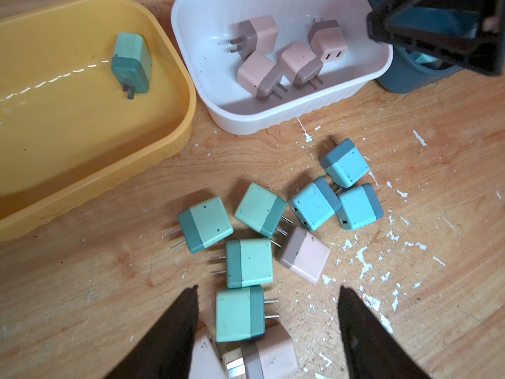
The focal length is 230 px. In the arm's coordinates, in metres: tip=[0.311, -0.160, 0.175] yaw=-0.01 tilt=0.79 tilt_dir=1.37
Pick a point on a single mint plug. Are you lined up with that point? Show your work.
Single mint plug: at (132, 60)
Spot straight below the gripper: (240, 269)
Offset right in the picture ~ -0.120 m
Offset up in the picture ~ 0.195 m
Picture right, in the arm's axes = (cos(yaw), sin(yaw)) = (cos(-0.01), sin(-0.01)) = (1.000, -0.010)
Picture up, in the arm's axes = (-sin(yaw), cos(yaw)) = (0.010, 1.000)
Move = offset right * picture right + offset up * picture up = -0.120 * (1.000, -0.010) + 0.195 * (0.010, 1.000) = (-0.118, 0.196) m
Goal = tip + move = (0.311, -0.160) + (-0.118, 0.196) = (0.193, 0.036) m
Length of the move = sqrt((-0.118)**2 + 0.196**2) = 0.229 m
Lined up (within 0.02 m)? 0.229 >= 0.02, so no
